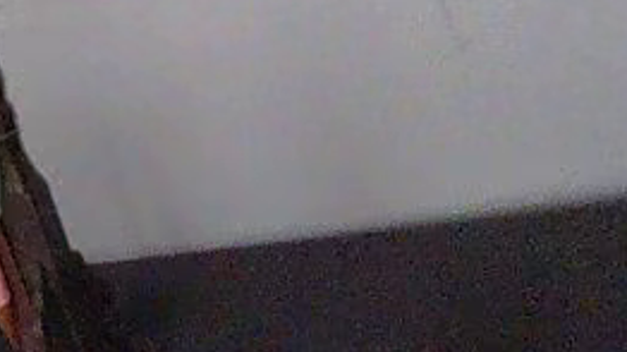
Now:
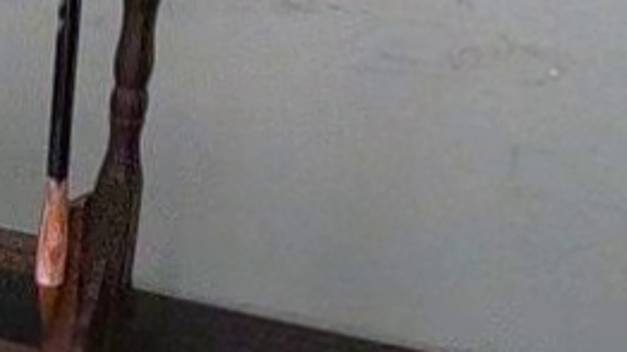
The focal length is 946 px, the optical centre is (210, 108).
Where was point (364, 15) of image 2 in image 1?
out of view
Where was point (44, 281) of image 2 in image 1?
out of view
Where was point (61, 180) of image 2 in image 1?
out of view
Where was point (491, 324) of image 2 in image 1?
[489, 172]
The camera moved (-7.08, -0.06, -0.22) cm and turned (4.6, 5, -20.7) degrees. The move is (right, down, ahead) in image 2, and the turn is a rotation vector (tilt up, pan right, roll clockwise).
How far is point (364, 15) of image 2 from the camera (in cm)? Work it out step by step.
Same point in image 1: out of view, so can't triangulate
Estimated depth ≈ 44.1 cm
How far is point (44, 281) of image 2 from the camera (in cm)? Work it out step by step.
Same point in image 1: out of view, so can't triangulate
Estimated depth ≈ 31.2 cm
